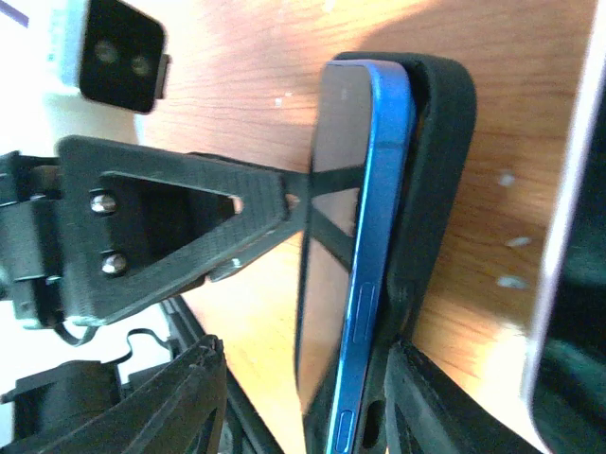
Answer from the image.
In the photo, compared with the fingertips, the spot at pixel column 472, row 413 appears lower.
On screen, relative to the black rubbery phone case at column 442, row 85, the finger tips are lower.
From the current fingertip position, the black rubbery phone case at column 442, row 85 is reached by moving 2.8 cm right, 6.3 cm up and 1.4 cm forward.
